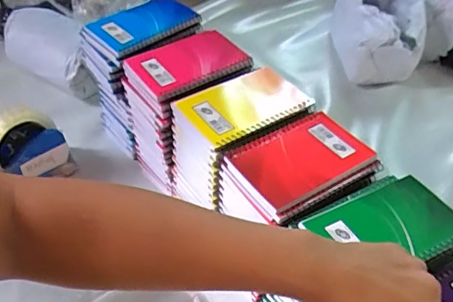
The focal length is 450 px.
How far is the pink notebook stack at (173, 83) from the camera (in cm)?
59.7
